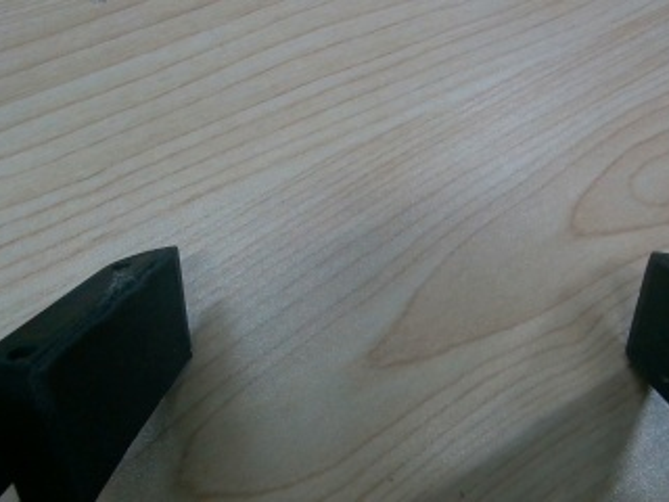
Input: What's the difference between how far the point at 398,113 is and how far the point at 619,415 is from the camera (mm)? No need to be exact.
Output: 35
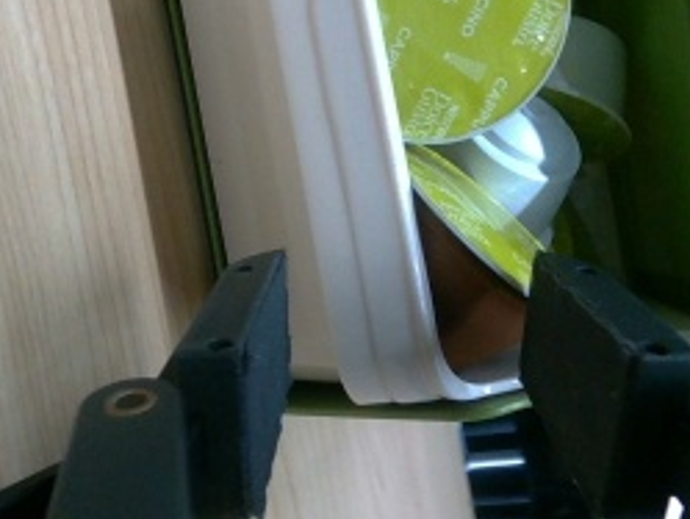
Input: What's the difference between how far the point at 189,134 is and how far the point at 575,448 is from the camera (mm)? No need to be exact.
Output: 84
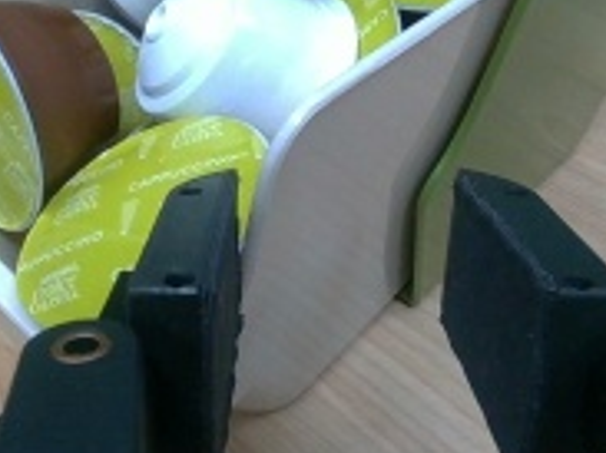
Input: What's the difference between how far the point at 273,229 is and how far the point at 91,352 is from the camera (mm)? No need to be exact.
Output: 30
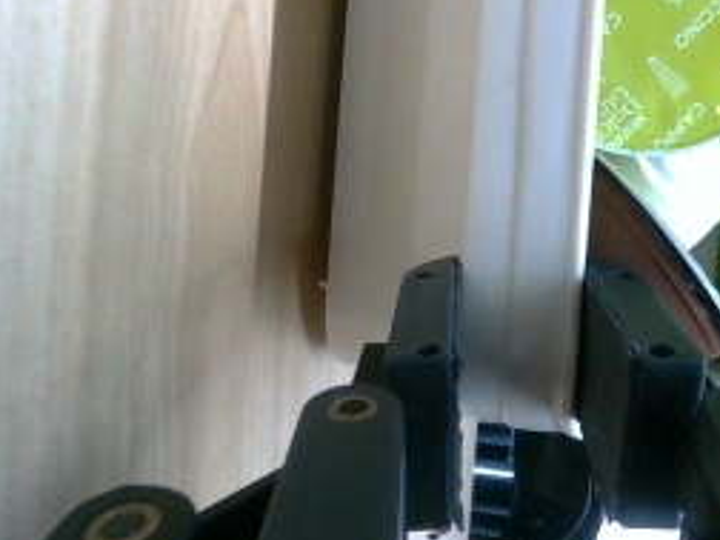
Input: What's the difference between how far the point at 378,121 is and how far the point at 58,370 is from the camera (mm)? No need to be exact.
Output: 33
